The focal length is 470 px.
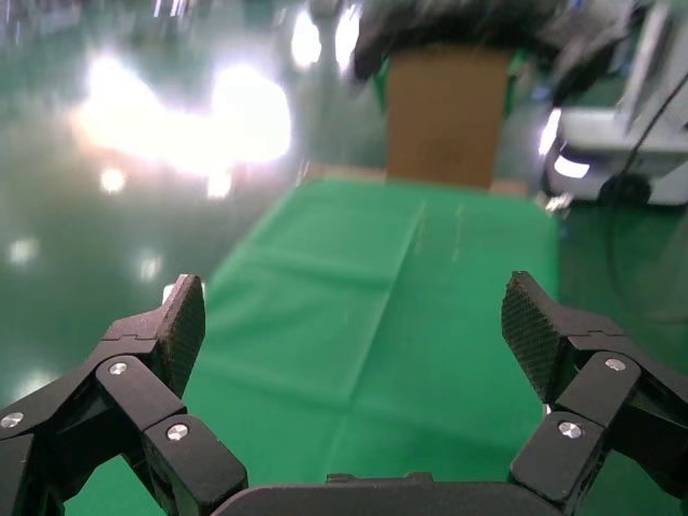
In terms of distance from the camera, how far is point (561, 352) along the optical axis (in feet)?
0.402

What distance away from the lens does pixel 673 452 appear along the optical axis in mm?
100

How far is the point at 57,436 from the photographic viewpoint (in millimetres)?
92

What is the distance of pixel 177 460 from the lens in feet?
0.261

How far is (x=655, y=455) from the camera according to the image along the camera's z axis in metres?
0.103
